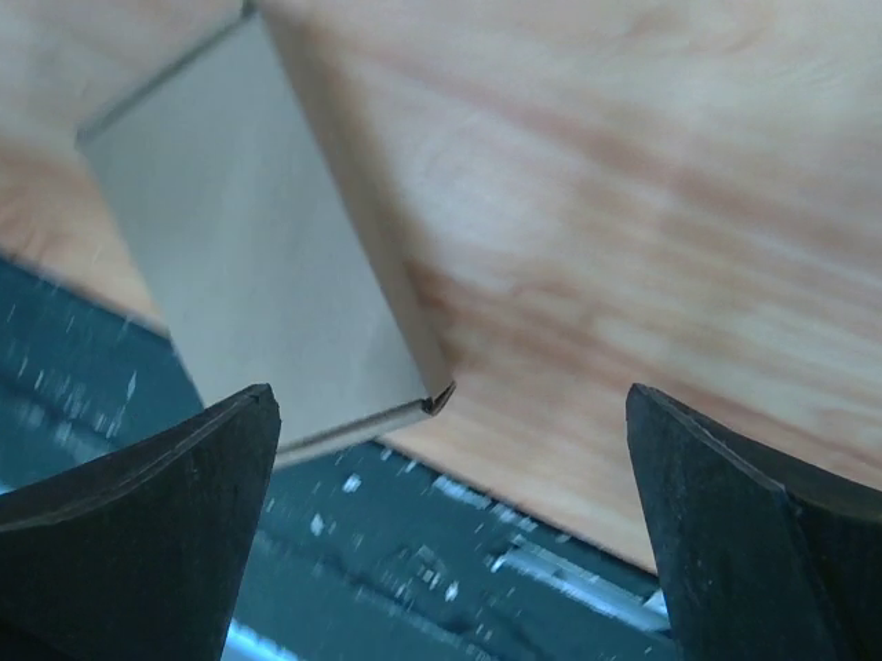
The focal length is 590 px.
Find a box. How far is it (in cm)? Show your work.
Location: (273, 271)
Opposite edges: (166, 70), (359, 440)
Span in the image = sqrt((359 - 166)**2 + (440 - 70)**2) = 417 px
Actual span ~ 13.4 cm
Distance = focal length * actual span / span in the image = 590 * 13.4 / 417 = 19.0 cm
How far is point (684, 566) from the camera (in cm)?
10.8
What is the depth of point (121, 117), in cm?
19.6
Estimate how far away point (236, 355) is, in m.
0.202
